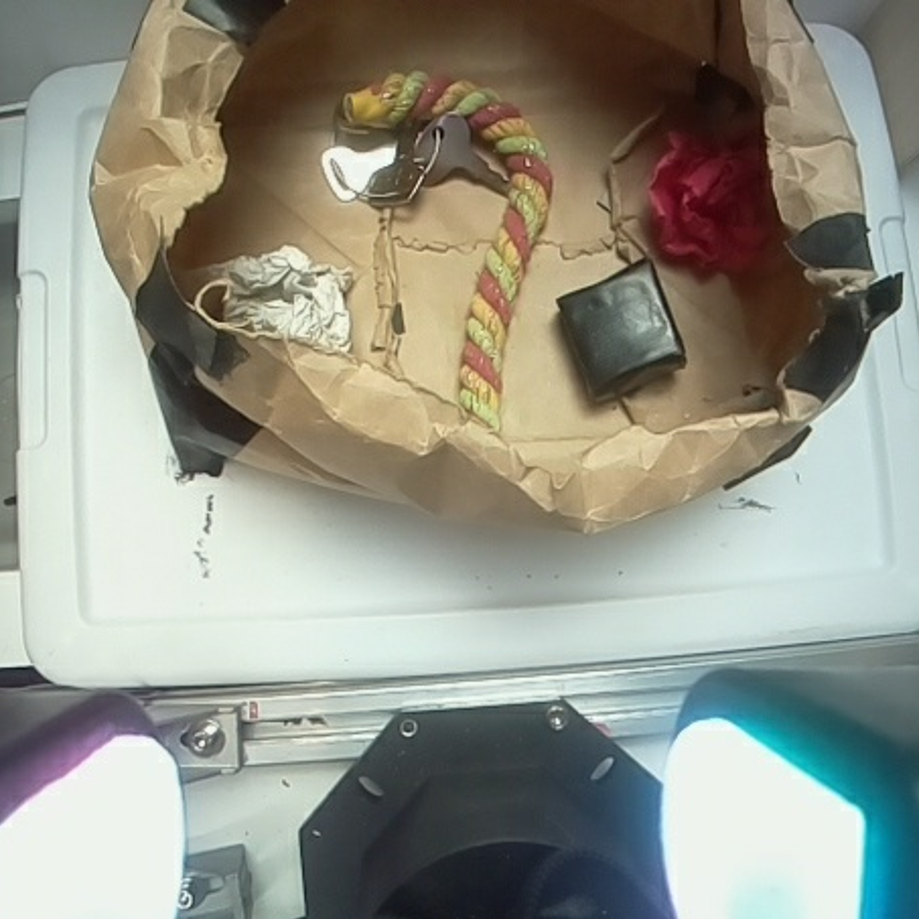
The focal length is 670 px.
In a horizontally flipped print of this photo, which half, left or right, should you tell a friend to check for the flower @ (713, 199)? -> left
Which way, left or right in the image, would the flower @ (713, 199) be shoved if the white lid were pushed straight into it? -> right
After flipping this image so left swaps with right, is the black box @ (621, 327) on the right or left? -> left
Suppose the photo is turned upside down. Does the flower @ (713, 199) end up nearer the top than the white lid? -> no
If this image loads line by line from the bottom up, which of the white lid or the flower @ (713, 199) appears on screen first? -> the white lid
